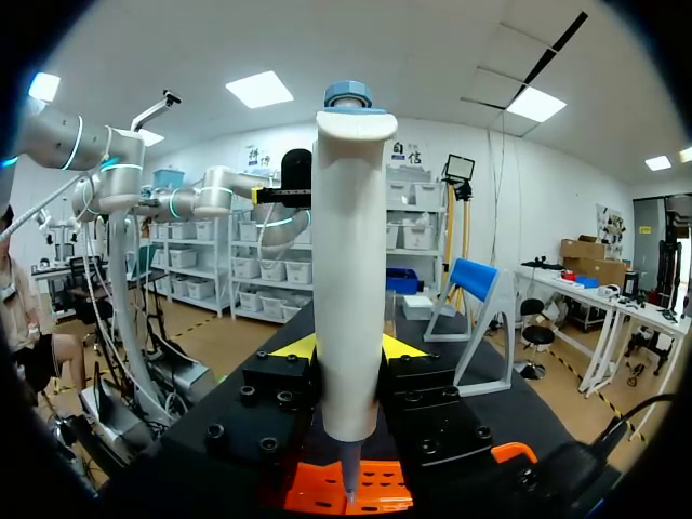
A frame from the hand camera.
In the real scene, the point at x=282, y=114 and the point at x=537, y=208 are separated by 371.0 centimeters, point to point.
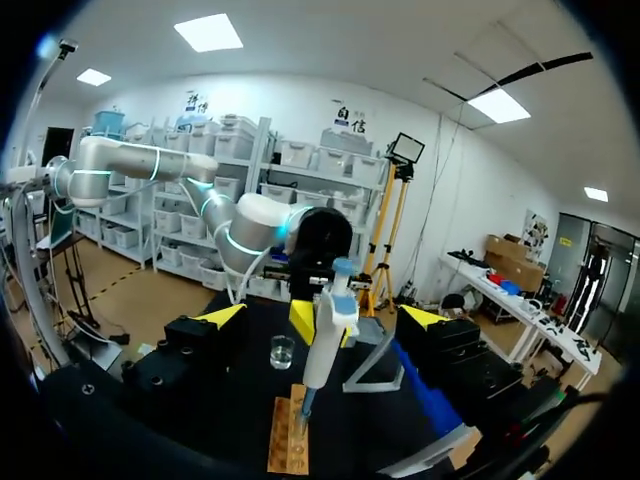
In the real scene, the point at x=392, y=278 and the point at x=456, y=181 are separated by 159.6 centimeters, point to point.
